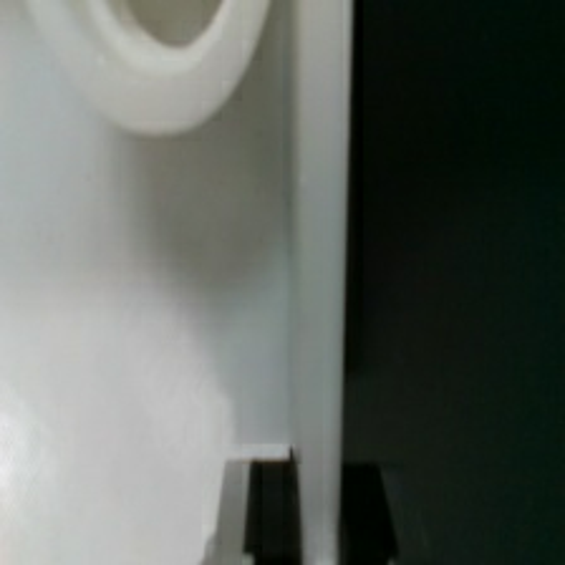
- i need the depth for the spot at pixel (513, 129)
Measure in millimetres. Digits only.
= 115
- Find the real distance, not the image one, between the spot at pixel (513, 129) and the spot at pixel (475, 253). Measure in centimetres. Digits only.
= 2.2
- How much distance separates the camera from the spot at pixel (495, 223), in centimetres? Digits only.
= 12.0
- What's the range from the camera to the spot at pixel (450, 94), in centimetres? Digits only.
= 11.2
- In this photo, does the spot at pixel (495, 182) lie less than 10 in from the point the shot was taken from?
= Yes.
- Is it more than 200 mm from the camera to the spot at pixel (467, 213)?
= No.
